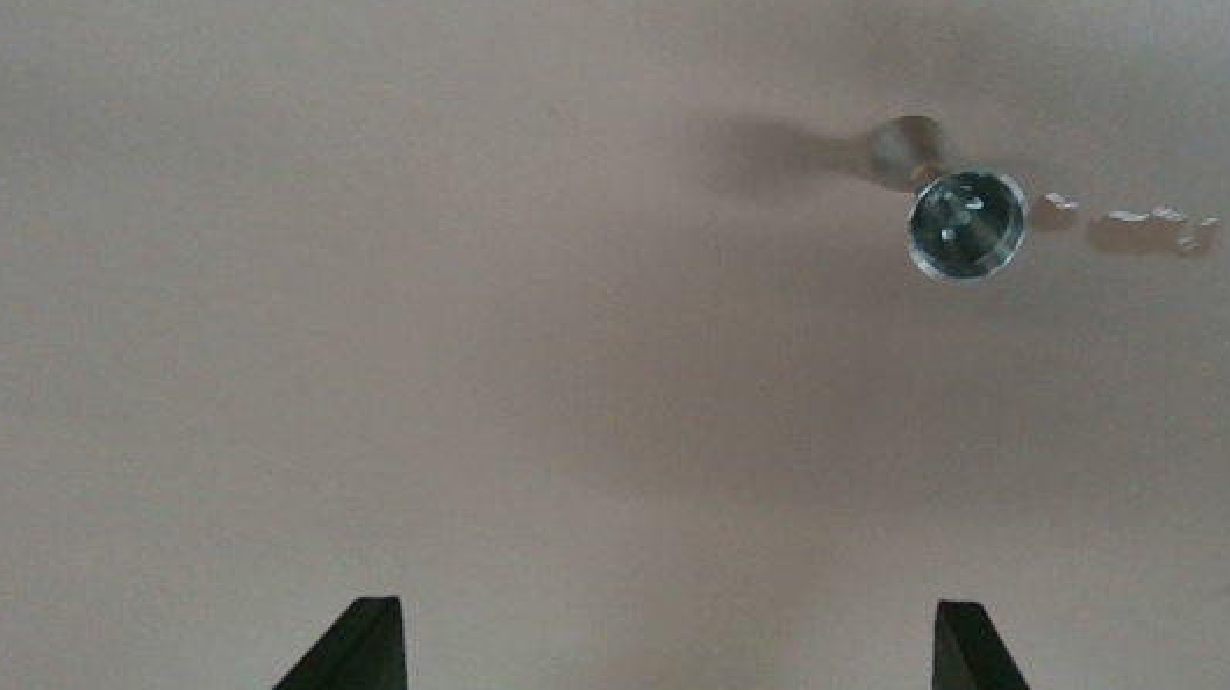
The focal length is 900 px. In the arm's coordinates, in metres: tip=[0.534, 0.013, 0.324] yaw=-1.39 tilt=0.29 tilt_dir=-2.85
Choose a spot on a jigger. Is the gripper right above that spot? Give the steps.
Jigger: pixel (968, 226)
Where the gripper would land: (681, 200)
Offset right in the image ≈ 0.116 m
Offset up in the image ≈ 0.014 m (measured in the arm's xy plane; from this camera angle, the point appears below the landing spot)
Image right, in the arm's axes = (cos(yaw), sin(yaw)) = (cos(-1.39), sin(-1.39)) = (0.180, -0.984)
Image up, in the arm's axes = (-sin(yaw), cos(yaw)) = (0.984, 0.180)
Move = offset right × image right + offset up × image up = 0.116 × (0.180, -0.984) + 0.014 × (0.984, 0.180) = (0.035, -0.112) m
New position = tip + move = (0.534, 0.013) + (0.035, -0.112) = (0.569, -0.099) m
Length of the move = √(0.035² + (-0.112)²) = 0.117 m
Lined up (within 0.02 m)? 0.117 ≥ 0.02, so no
